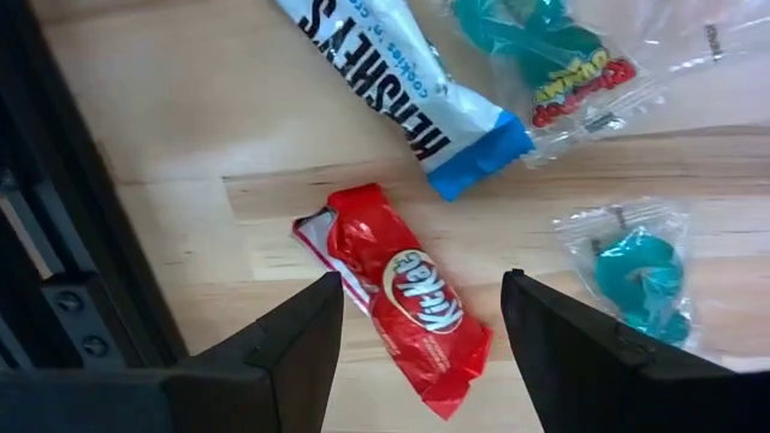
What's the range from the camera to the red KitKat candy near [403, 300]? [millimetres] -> 125
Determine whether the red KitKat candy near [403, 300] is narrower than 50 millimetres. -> Yes.
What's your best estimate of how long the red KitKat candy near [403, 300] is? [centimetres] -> 8.0
